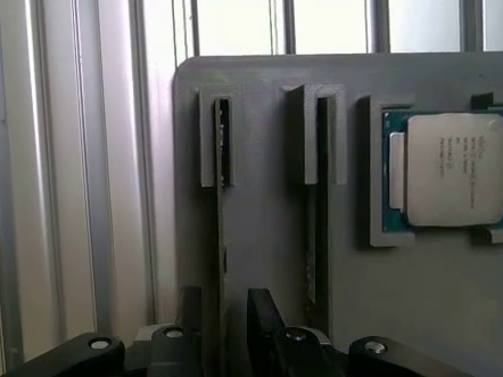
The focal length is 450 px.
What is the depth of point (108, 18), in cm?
18.5
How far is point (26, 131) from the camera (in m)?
0.187
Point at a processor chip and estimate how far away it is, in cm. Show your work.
Pixel: (454, 154)
Opposite edges: (455, 113), (455, 226)
Size in pixels = 226 - 113 = 113 px
Physical size: about 4.2 cm
Distance = focal length * physical size / size in pixels = 450 * 4.2 / 113 = 16.7 cm
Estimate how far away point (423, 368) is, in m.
0.091
